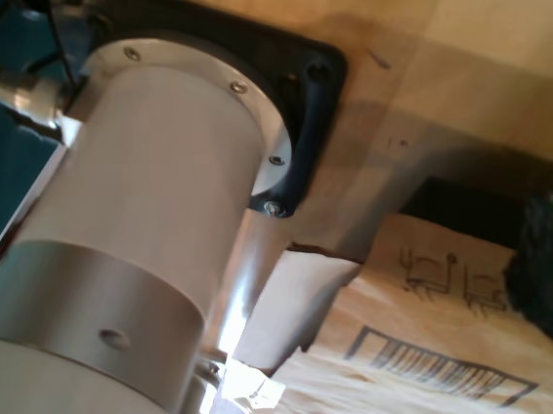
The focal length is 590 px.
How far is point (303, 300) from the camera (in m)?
0.295
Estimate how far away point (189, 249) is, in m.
0.246
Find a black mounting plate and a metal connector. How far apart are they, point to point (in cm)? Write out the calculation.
Black mounting plate: pixel (98, 11), depth ~ 29.1 cm
Metal connector: pixel (32, 96), depth ~ 30.3 cm
Offset in the image plane ~ 5.3 cm
Depth offset = 30.3 - 29.1 = 1.2 cm
Straight-line distance = sqrt(offset in the image plane**2 + depth offset**2) = sqrt(5.3**2 + 1.2**2) = 5.4 cm
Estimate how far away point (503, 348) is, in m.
0.246
